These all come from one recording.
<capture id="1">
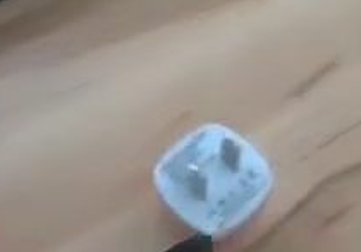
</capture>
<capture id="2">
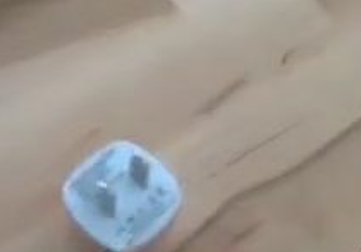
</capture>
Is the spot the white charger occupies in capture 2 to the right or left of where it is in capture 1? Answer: left
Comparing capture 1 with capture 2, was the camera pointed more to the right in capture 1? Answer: no
